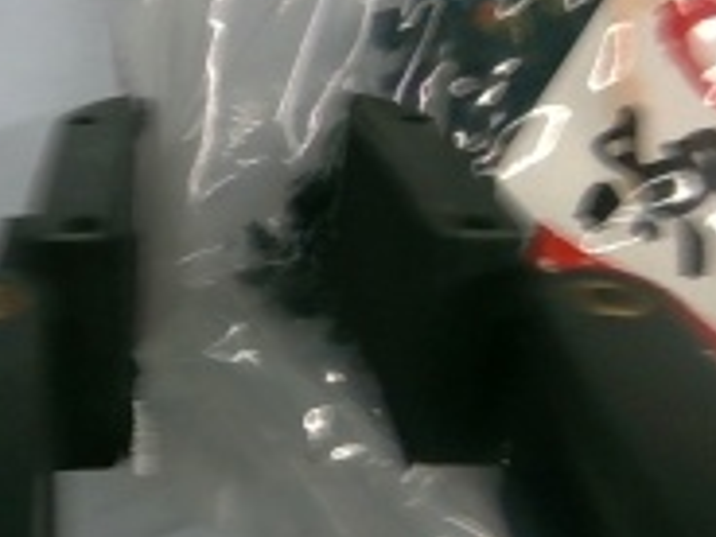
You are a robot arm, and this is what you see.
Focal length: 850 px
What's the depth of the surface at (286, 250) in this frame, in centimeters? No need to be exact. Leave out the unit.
10
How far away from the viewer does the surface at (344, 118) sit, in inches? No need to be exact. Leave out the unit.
4
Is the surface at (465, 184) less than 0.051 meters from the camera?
No
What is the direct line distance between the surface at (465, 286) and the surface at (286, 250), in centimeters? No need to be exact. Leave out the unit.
3
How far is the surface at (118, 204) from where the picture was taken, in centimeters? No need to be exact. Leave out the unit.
8
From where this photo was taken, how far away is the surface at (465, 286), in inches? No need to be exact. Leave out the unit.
3
